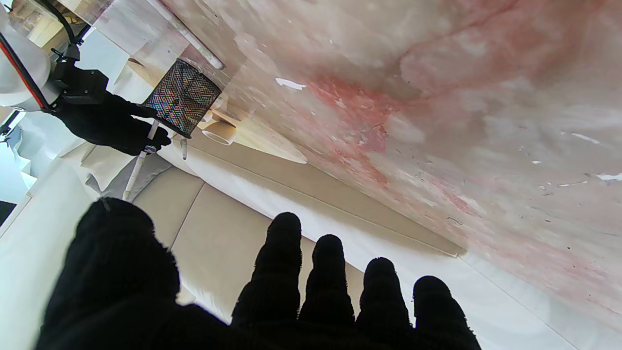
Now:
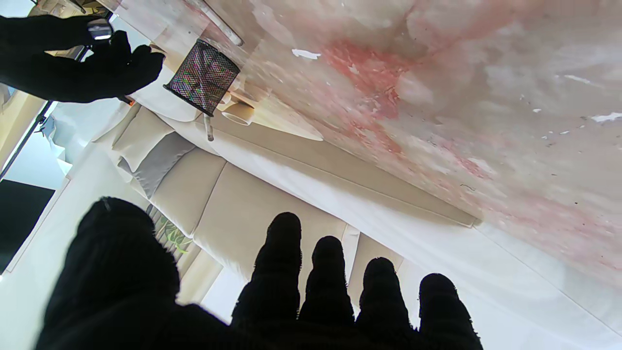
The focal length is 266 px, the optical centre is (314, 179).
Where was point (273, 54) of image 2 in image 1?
[256, 81]
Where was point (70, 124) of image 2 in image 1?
[38, 134]
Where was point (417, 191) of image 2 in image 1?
[402, 218]
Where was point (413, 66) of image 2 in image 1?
[404, 107]
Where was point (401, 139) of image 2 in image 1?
[387, 171]
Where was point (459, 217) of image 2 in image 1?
[444, 246]
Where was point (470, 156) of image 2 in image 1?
[459, 194]
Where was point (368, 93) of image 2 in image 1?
[355, 126]
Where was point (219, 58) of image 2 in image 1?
[199, 78]
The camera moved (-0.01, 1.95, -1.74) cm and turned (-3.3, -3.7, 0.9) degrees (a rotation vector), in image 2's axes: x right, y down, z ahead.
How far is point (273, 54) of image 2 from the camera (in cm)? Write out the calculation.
Match in image 1: (256, 81)
Lens distortion: small
Corrected for the turn = (256, 81) rotated by (3.3, 3.7, -0.9) degrees = (271, 65)
Parallax in y = 65 - 54 = 11 px
Pixels from centre = 65 - 179 = -114 px
Depth = (focal length * move down - pixels from centre * move ahead) / parallax = (266 * 1.95 - (-114) * (-1.74)) / 11 = (518.7 - 198.36) / 11 = 320.34 / 11 = 29.1 cm
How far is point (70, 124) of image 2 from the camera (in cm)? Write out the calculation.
Match in image 1: (38, 134)
Lens distortion: small
Corrected for the turn = (38, 134) rotated by (3.3, 3.7, -0.9) degrees = (68, 125)
Parallax in x = 68 - 70 = -2 px, too small to triangulate
Estimated depth ~ 169.0 cm
